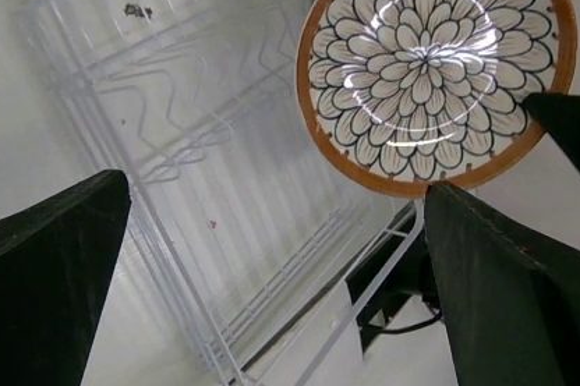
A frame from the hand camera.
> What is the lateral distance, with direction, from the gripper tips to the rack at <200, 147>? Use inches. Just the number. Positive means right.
-3.6
